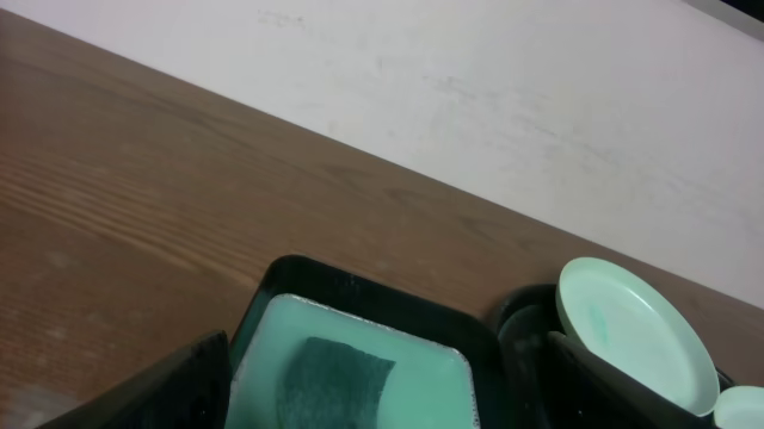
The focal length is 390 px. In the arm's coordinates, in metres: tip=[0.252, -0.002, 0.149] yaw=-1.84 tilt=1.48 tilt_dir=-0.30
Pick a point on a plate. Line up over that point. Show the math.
Plate: at (618, 317)
Where the gripper would land: below the picture
Gap right in the picture ≈ 0.347 m
Gap up in the picture ≈ 0.253 m
Picture right, in the arm's axes = (cos(yaw), sin(yaw)) = (cos(-1.84), sin(-1.84)) = (-0.266, -0.964)
Picture up, in the arm's axes = (-sin(yaw), cos(yaw)) = (0.964, -0.266)
Move = gap right × picture right + gap up × picture up = 0.347 × (-0.266, -0.964) + 0.253 × (0.964, -0.266) = (0.152, -0.402) m
Target = tip + move = (0.252, -0.002) + (0.152, -0.402) = (0.404, -0.404) m
Length of the move = √(0.152² + (-0.402)²) = 0.430 m
Already lined up (within 0.02 m)? 0.430 ≥ 0.02, so no
